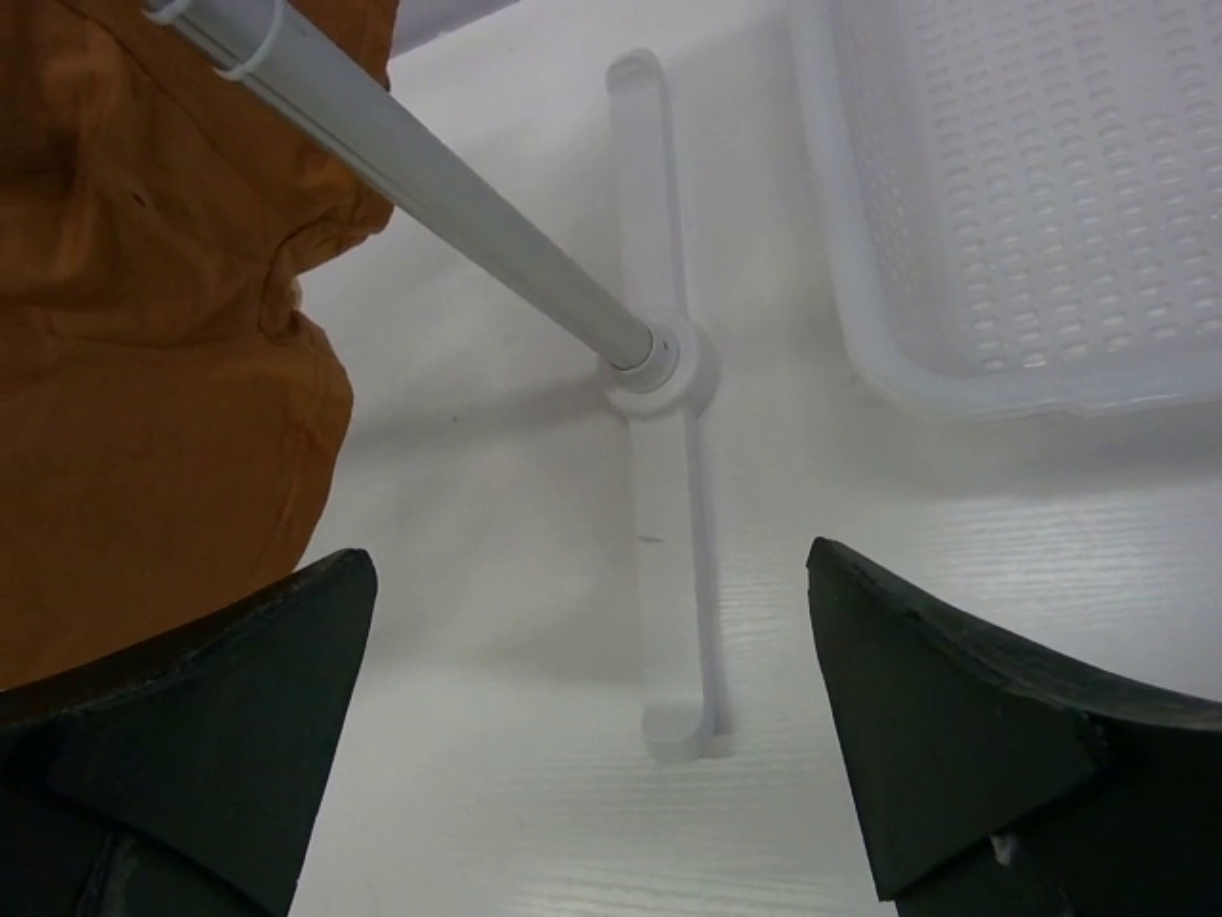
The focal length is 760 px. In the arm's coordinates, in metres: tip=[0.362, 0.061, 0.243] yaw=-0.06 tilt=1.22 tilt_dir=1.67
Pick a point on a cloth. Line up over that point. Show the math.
Cloth: at (176, 405)
Spot straight below the gripper: (801, 642)
Offset right in the image: about -0.166 m
Offset up in the image: about 0.071 m
Image right, in the arm's axes = (cos(yaw), sin(yaw)) = (cos(-0.06), sin(-0.06)) = (0.998, -0.060)
Image up, in the arm's axes = (-sin(yaw), cos(yaw)) = (0.060, 0.998)
Move = offset right * image right + offset up * image up = -0.166 * (0.998, -0.060) + 0.071 * (0.060, 0.998) = (-0.161, 0.081) m
New position = tip + move = (0.362, 0.061) + (-0.161, 0.081) = (0.201, 0.142) m
Length of the move = sqrt((-0.161)^2 + 0.081^2) = 0.180 m
Lined up already (within 0.02 m)? 0.180 >= 0.02, so no
